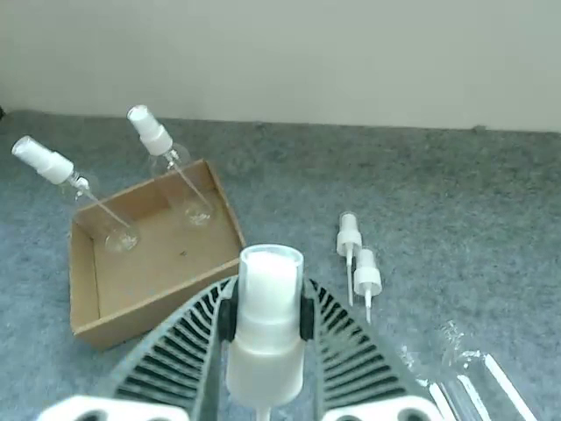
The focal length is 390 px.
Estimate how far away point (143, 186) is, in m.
0.42
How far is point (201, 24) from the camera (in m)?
0.45
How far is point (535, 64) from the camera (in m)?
0.38
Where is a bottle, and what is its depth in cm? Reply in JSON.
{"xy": [110, 227], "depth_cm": 40.7}
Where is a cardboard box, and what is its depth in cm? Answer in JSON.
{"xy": [124, 293], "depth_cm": 38.0}
